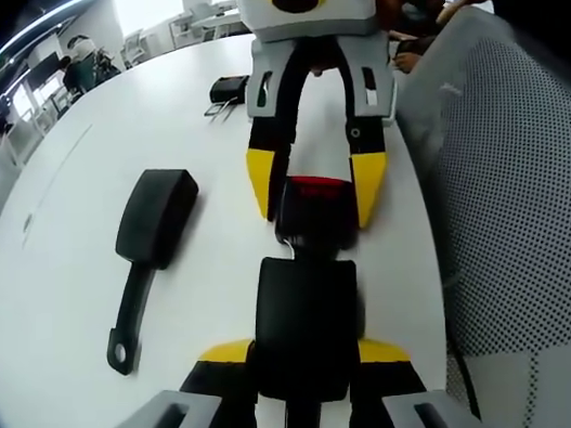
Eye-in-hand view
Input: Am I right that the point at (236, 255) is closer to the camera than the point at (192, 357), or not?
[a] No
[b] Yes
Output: a
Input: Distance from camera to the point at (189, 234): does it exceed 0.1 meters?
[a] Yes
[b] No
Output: a
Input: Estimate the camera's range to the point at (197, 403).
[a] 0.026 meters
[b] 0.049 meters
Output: b
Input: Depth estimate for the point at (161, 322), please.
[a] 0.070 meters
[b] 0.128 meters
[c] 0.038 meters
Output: b
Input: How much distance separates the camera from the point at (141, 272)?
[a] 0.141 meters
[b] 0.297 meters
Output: a
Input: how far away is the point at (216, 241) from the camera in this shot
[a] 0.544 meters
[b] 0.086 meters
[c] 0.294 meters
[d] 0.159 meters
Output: d
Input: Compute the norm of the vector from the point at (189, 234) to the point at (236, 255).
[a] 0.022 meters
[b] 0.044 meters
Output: b
